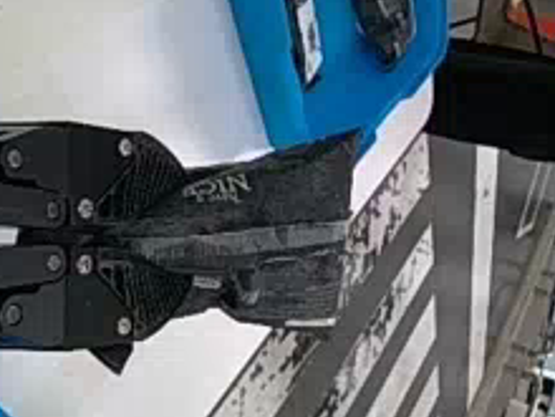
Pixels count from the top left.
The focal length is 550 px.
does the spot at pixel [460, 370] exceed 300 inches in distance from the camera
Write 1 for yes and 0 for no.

0

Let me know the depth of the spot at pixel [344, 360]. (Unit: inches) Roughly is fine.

Close to 111 inches.

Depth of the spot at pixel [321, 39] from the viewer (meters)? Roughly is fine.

Somewhere near 0.60 meters.

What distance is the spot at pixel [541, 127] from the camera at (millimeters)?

It's roughly 1378 millimeters from the lens.

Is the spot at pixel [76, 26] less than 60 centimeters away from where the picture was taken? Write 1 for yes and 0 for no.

1

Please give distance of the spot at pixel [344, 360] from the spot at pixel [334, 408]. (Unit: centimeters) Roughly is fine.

Somewhere around 28 centimeters.

